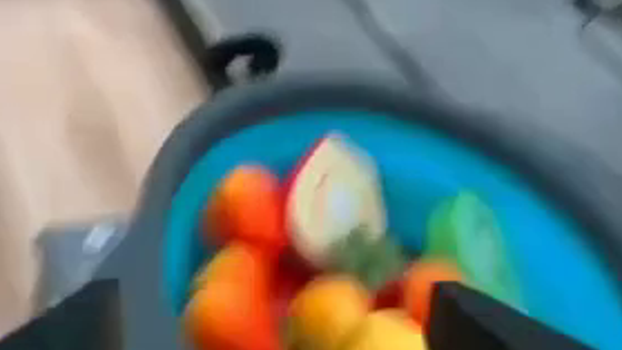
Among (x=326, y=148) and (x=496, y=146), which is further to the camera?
(x=496, y=146)

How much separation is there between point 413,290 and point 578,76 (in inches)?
113.21

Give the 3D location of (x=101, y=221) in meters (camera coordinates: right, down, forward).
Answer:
(-0.145, 0.032, 0.482)

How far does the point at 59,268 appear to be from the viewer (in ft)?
0.93

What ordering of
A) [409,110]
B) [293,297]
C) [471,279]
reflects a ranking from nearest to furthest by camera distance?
[293,297] < [471,279] < [409,110]

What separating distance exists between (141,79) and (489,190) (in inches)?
14.31

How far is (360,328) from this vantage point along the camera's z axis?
0.24 m

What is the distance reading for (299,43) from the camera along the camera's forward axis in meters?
2.42

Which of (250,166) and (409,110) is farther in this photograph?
(409,110)

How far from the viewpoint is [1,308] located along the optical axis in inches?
16.09

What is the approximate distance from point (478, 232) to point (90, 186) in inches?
11.82

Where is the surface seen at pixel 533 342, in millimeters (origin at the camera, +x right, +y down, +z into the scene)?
(25, 19, 85)

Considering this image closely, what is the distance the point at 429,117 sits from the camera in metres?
0.32

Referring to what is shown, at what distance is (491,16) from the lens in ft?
9.99

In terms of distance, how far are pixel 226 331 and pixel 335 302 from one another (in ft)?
0.13

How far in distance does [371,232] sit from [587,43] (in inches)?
123.84

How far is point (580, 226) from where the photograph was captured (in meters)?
0.31

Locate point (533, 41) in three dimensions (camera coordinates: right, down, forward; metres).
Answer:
(0.869, -0.529, 3.016)

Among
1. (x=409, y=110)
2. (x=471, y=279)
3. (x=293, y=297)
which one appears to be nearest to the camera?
(x=293, y=297)

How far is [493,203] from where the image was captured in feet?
1.05

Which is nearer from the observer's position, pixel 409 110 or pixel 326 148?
pixel 326 148

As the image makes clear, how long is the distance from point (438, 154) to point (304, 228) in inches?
3.40

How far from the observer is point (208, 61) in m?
0.62
